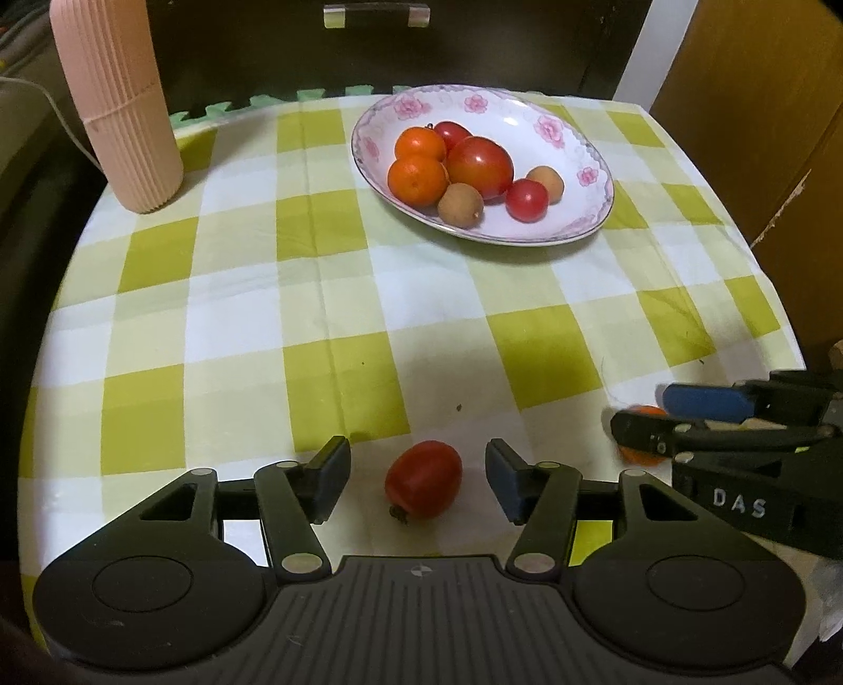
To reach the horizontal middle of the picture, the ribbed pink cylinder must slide right.
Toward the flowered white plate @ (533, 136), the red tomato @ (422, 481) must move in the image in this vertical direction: up.
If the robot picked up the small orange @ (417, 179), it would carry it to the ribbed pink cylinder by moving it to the left in the frame.
